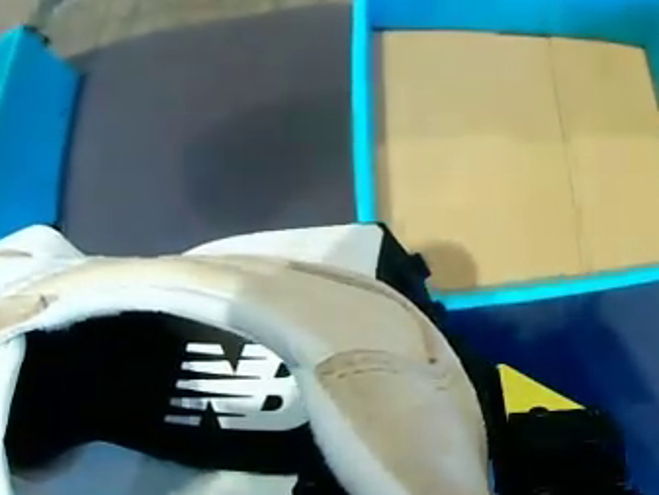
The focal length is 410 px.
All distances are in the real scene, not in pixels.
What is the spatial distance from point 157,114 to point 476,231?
38.4cm

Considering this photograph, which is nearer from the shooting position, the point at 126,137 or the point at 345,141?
the point at 345,141

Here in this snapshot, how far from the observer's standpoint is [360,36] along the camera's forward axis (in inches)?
10.69

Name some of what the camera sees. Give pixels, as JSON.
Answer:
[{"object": "sneaker", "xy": [206, 323]}]

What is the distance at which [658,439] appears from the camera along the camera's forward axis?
12.96 inches

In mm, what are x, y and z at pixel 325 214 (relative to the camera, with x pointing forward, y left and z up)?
(404, 4, 32)

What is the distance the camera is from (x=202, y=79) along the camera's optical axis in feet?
1.44

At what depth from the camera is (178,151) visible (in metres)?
0.43

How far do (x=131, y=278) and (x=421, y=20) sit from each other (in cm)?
40.5

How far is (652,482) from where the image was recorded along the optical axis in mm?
323

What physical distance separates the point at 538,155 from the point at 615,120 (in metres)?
0.12

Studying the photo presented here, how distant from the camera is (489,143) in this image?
1.257ft

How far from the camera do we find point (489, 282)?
14.65 inches

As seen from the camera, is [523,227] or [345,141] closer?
[523,227]

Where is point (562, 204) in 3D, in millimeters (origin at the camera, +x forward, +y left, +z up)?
(368, -234, 43)

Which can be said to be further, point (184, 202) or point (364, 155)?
point (184, 202)

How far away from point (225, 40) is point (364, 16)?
0.24m

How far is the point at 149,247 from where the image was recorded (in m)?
0.43
